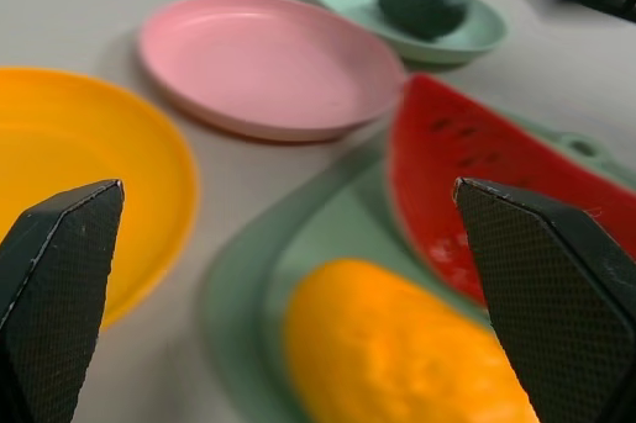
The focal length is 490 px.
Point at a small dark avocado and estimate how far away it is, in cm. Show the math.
Location: (425, 6)
Opposite edges: (379, 8), (468, 8)
Span in the image = 468 − 379 = 89 px
Physical span ≈ 7.8 cm
Distance = focal length × physical span ÷ span in the image = 490 × 7.8 ÷ 89 = 42.9 cm
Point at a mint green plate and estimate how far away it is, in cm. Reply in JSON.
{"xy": [481, 31], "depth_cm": 46.8}
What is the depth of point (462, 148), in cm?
22.5
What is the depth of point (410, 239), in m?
0.241
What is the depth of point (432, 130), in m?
0.233
